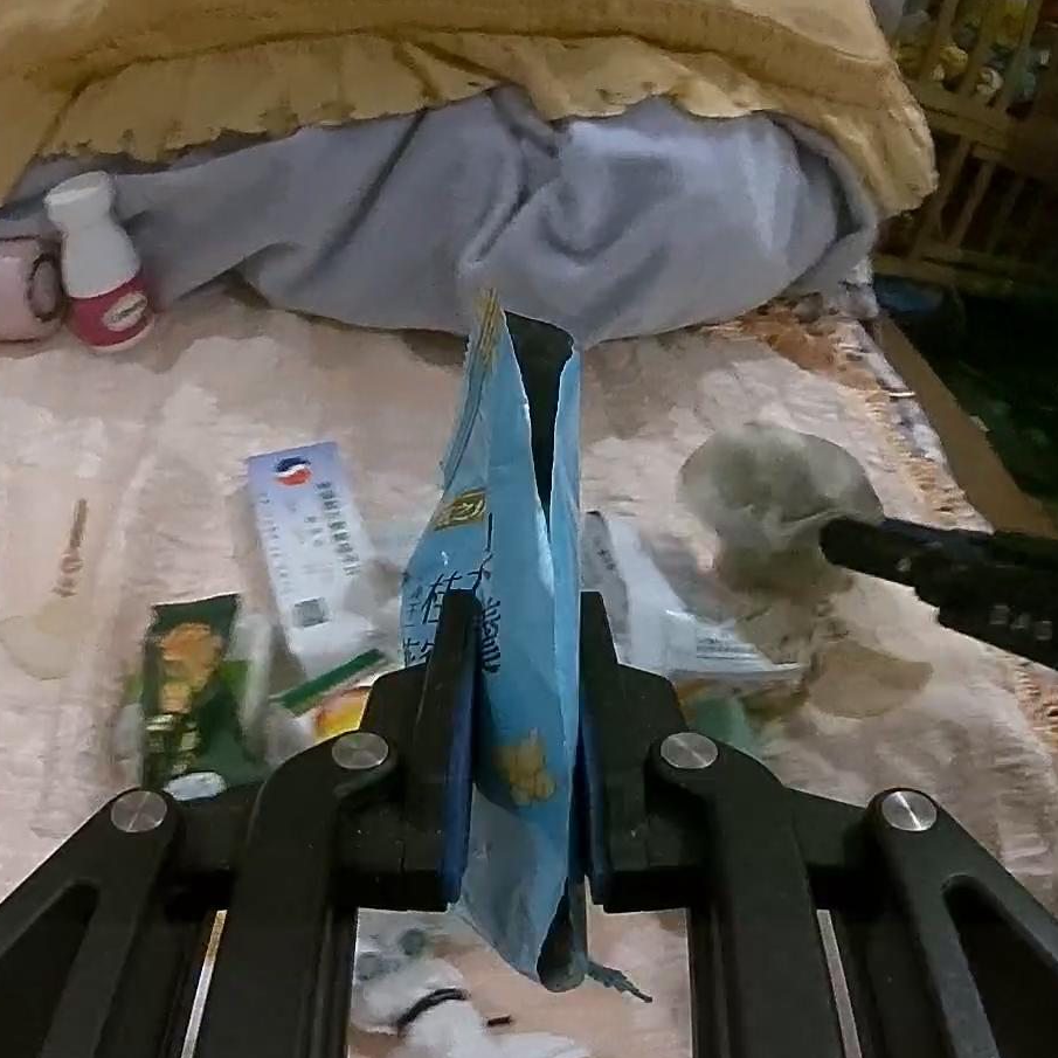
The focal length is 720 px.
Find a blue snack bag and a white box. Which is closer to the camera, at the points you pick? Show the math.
Blue snack bag: pixel (512, 569), depth ≈ 10.1 cm
White box: pixel (308, 546), depth ≈ 30.5 cm
Compare the depths: 10.1 < 30.5
Closer: blue snack bag
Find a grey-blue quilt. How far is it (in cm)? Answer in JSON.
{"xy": [647, 230], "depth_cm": 33.3}
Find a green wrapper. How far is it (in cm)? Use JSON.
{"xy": [191, 686], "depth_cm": 22.7}
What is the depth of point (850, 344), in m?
0.418
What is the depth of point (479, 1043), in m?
0.161
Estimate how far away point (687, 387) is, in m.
0.396
